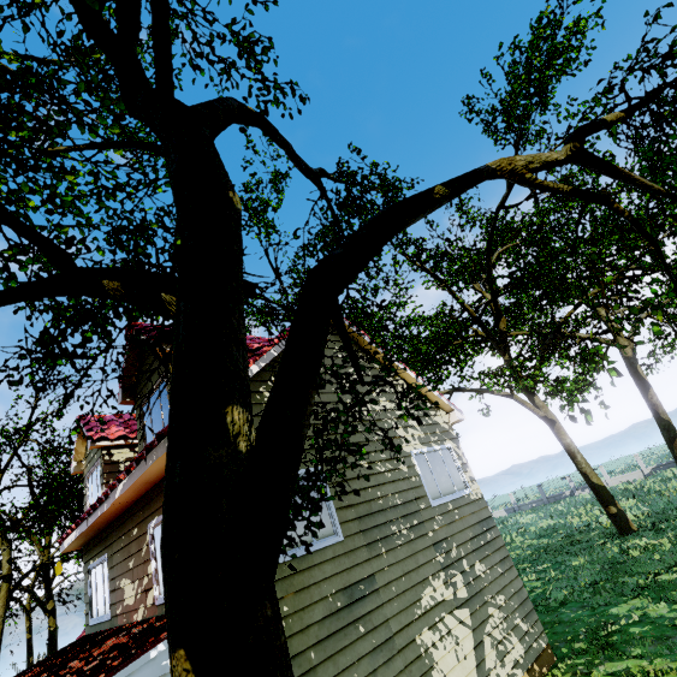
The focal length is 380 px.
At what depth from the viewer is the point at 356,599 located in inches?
257

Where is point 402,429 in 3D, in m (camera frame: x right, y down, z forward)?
(1.66, 2.42, 9.96)

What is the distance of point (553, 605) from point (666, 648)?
5014 millimetres

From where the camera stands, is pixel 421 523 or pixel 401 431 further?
pixel 401 431

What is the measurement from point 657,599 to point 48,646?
34.6 meters

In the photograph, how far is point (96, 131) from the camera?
587 centimetres

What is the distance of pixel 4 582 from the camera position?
19930mm

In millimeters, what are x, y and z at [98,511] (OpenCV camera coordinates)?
(-5251, 3806, 8185)

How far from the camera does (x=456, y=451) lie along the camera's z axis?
36.3 ft

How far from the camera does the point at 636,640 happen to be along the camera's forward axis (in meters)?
8.71

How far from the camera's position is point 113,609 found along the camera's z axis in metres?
8.36

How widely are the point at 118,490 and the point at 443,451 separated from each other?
314 inches

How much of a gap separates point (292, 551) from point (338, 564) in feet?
3.17

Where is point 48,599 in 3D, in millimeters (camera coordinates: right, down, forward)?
(-20442, 18484, 26122)

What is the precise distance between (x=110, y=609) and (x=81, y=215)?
8664 mm

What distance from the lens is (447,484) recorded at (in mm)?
10061

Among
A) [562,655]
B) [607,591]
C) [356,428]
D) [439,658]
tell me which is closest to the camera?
[356,428]

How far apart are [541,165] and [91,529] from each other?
448 inches

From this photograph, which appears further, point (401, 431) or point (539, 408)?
point (539, 408)

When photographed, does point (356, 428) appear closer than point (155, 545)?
Yes

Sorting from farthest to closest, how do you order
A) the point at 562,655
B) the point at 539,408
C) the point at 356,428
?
the point at 539,408, the point at 562,655, the point at 356,428

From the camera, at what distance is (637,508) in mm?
21841

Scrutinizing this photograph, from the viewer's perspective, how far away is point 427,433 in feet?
34.8
